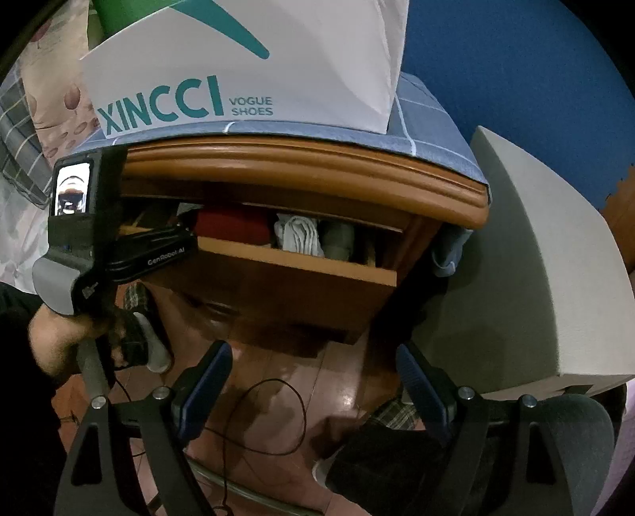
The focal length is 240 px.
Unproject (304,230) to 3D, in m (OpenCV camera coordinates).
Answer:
(-0.010, -0.046, 0.258)

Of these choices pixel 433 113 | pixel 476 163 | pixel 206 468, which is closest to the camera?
pixel 476 163

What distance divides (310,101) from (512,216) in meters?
0.243

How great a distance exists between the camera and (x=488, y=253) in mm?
249

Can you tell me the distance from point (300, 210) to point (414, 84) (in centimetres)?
28.3

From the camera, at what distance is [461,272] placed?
1.034 feet

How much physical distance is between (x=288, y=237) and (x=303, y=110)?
13.9 centimetres

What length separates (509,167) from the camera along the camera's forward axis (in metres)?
0.224

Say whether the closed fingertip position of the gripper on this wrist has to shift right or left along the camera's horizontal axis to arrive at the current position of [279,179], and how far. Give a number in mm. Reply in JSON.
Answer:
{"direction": "left", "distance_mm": 23}

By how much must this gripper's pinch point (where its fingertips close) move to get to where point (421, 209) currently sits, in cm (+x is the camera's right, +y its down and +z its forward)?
(6.9, -7.8, 1.5)

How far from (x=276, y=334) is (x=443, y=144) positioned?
1.651 feet

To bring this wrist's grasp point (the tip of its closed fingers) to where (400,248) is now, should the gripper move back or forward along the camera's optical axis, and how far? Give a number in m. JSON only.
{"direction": "forward", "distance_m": 0.107}

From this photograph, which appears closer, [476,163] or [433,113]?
[476,163]

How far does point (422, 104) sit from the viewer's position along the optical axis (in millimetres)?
209

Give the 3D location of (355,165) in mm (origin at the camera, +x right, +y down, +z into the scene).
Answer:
(25, -66, 138)

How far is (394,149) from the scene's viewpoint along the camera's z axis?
135mm

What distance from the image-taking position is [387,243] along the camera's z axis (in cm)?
26.9

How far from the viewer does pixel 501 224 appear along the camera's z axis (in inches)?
8.88

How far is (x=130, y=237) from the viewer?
0.158 metres

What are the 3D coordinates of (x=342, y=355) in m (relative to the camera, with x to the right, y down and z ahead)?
(0.065, 0.186, 0.530)

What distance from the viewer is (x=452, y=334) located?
301mm

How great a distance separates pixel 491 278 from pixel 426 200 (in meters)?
0.175

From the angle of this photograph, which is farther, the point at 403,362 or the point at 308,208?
the point at 308,208

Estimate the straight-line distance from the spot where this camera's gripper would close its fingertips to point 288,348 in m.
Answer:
0.430

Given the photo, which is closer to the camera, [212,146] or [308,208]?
[212,146]

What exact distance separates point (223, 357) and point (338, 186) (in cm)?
11.7

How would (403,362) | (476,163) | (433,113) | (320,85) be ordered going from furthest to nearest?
(433,113) → (476,163) → (320,85) → (403,362)
